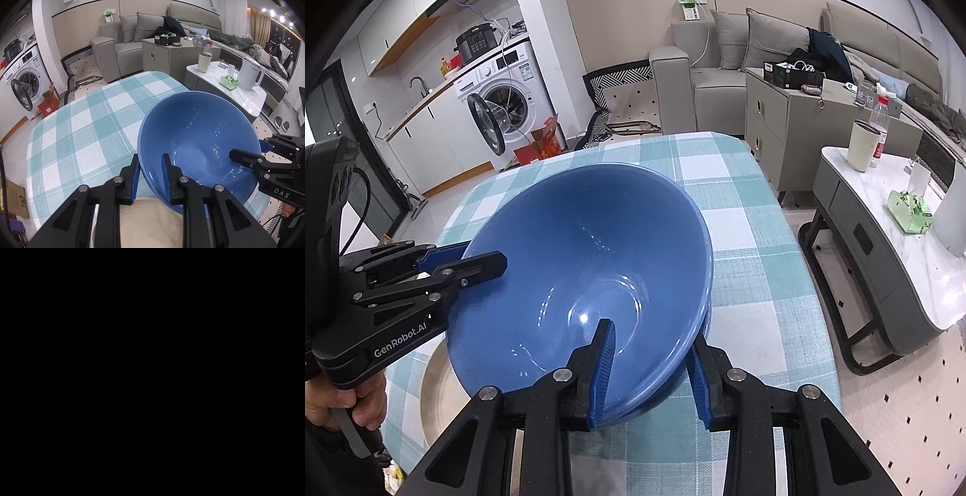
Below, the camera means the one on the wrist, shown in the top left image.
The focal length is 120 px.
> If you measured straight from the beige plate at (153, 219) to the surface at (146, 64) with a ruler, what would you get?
approx. 118.6 cm
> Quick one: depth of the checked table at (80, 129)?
approx. 31.4 cm
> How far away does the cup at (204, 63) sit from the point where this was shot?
approx. 64.1 cm
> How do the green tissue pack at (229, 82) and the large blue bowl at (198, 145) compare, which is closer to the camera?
the large blue bowl
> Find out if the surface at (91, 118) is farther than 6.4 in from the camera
yes
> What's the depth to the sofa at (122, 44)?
approx. 127.9 cm
